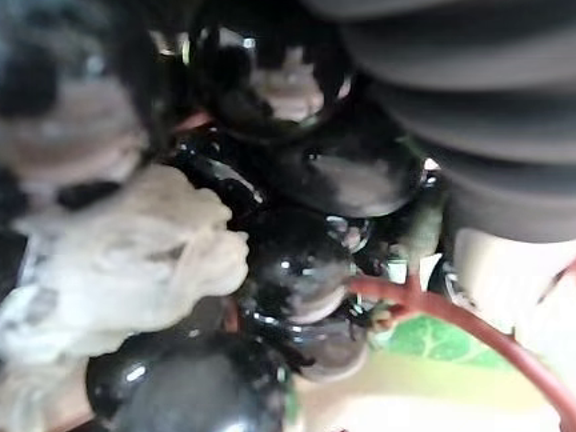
> Can you tell how far point [480, 74] is from the camera in cm? Round it.
7 centimetres
> How far is point [216, 300] from where the picture was taken in cm? Round it.
8 centimetres
> What's the 3D distance point [112, 62] to point [480, 74] in cm? Round it.
5 centimetres
> Checking: how far is point [35, 236] from my camera right now in cm? Round it.
7 centimetres
> What's the z-distance of point [60, 116] from the camera in cm? Round it.
7 centimetres
> How far off is point [35, 236] from point [60, 116] in cm? Round it.
2 centimetres
> What's the z-distance of point [400, 27] from the camera in cm? Round it.
7 centimetres
